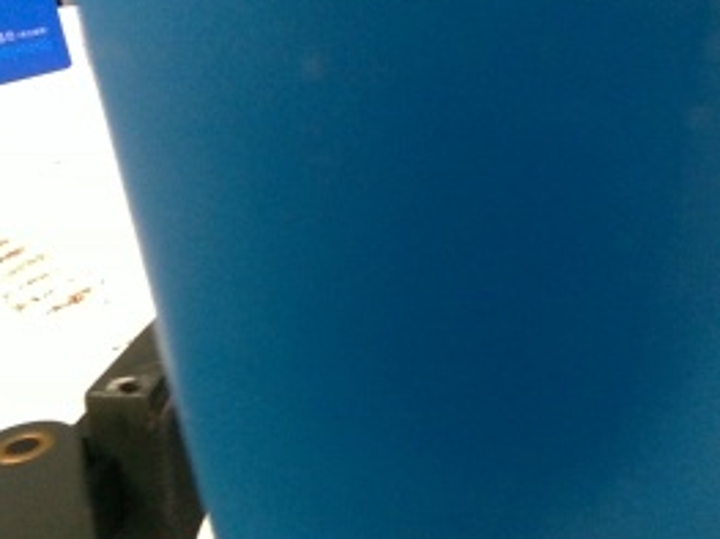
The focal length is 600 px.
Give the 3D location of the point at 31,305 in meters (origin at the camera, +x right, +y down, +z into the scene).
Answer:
(-0.111, 0.012, 0.203)

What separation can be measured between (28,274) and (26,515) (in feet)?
0.593

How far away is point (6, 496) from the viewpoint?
0.064 m

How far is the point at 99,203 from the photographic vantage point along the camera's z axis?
0.262 m

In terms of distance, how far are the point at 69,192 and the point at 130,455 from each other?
0.746 feet

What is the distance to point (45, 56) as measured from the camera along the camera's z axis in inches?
16.56

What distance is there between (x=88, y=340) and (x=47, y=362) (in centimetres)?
1.3

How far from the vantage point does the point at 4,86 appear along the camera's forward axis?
0.403 metres

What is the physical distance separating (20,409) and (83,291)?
0.179 feet

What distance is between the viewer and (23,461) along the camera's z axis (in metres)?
0.071

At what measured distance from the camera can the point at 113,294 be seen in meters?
0.208

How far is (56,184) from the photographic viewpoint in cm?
28.0

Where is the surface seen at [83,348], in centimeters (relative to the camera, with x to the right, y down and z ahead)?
(-8.5, 2.4, 18.4)

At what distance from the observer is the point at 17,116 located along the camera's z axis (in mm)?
357
